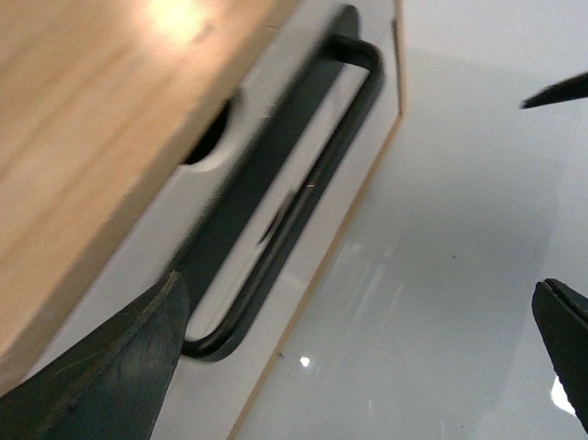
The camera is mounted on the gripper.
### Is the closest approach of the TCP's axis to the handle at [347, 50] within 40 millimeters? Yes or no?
Yes

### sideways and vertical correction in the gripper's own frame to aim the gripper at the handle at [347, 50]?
Right by 5 millimeters and up by 26 millimeters

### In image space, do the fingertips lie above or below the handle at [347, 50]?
Below

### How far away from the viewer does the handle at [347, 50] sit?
215 millimeters

